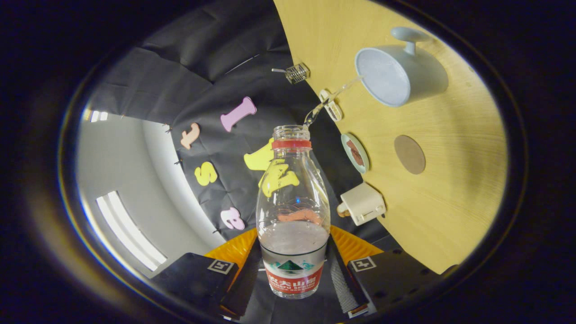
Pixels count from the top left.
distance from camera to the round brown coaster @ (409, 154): 22.4 cm
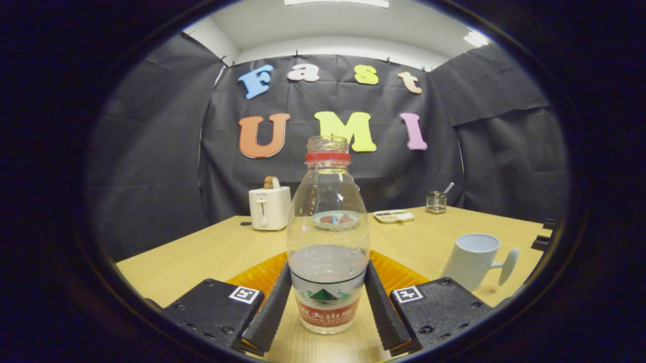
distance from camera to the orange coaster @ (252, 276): 9.2 cm
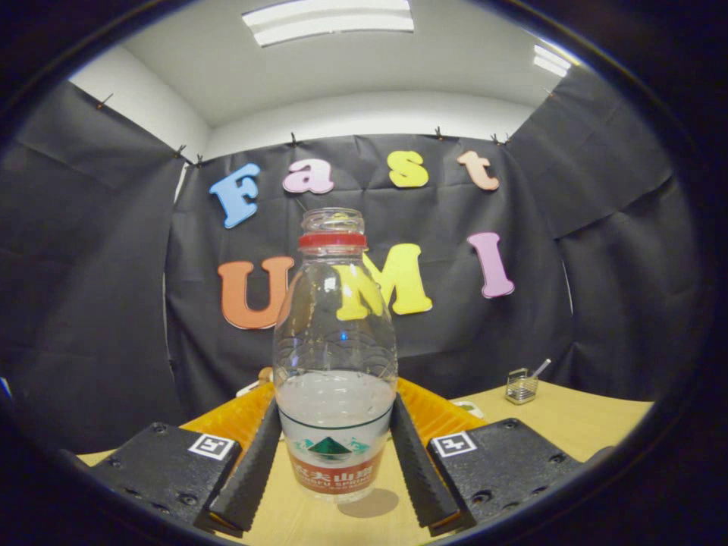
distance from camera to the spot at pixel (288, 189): 102.7 cm
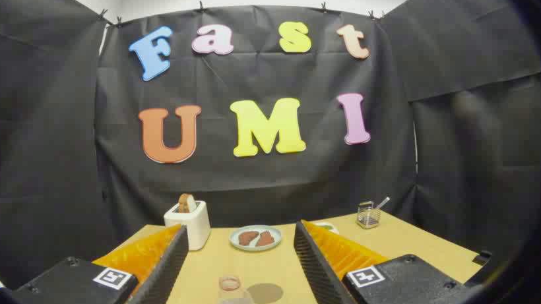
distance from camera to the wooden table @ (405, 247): 57.7 cm
